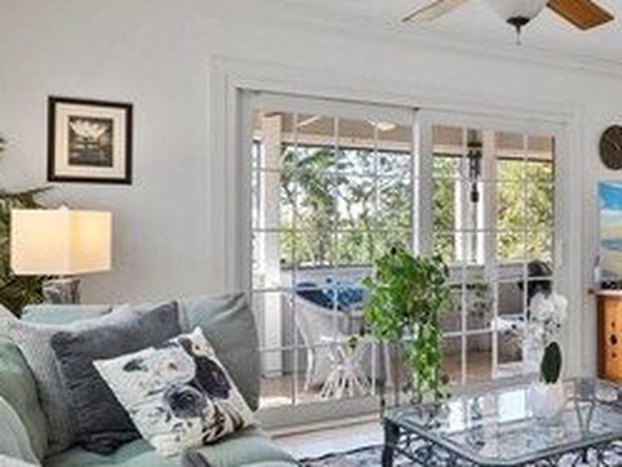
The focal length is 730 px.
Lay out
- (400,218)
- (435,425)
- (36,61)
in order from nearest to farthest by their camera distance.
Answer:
(435,425) < (36,61) < (400,218)

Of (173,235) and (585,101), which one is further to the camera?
(585,101)

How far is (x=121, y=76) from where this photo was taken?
4.05m

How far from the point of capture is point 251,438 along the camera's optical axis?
2400 mm

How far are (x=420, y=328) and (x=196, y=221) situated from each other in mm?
1795

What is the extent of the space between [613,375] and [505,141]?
1.90 m

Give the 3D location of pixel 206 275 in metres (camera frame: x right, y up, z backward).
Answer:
(-0.52, -0.23, -4.22)

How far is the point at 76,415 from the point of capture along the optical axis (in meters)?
2.44

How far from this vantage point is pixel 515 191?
496 centimetres

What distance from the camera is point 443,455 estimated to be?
8.27 ft

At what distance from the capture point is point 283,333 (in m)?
4.49

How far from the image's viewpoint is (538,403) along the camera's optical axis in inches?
106

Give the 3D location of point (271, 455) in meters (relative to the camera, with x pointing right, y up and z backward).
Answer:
(-0.10, -0.65, -2.23)

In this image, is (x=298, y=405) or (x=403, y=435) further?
(x=298, y=405)

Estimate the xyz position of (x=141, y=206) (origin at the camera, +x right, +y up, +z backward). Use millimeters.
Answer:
(-816, 142, -4094)

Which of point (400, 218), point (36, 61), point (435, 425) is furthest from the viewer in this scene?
point (400, 218)

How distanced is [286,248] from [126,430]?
2.11m

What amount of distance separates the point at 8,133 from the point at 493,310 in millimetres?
2986

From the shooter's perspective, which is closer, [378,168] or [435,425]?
[435,425]

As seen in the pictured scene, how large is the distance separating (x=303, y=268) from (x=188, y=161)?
897 millimetres

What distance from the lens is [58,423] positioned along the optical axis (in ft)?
7.98

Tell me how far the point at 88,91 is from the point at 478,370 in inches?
112

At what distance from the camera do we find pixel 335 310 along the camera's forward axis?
4505mm
